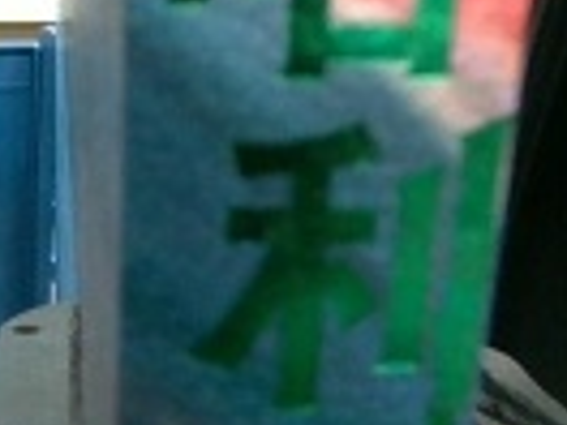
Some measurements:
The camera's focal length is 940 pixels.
The point at <367, 409> or the point at <556, 10>: which one is farther away from the camera?
(A) the point at <556, 10> (B) the point at <367, 409>
=> (A) the point at <556, 10>
How much is the distance from the point at <534, 281> to the point at <509, 36>?
(A) 471 millimeters (B) 1593 millimeters (C) 866 millimeters
=> (B) 1593 millimeters
What's the z-distance of the point at <509, 36> from the camera?
(A) 27 millimeters (B) 49 millimeters
=> (B) 49 millimeters
Which is further off, the point at <328, 341> or the point at <534, 281>?
(A) the point at <328, 341> (B) the point at <534, 281>
=> (B) the point at <534, 281>
From the camera, how far is the point at <478, 251>?
(A) 17 millimeters (B) 30 millimeters (C) 52 millimeters (D) 90 millimeters
=> (C) 52 millimeters
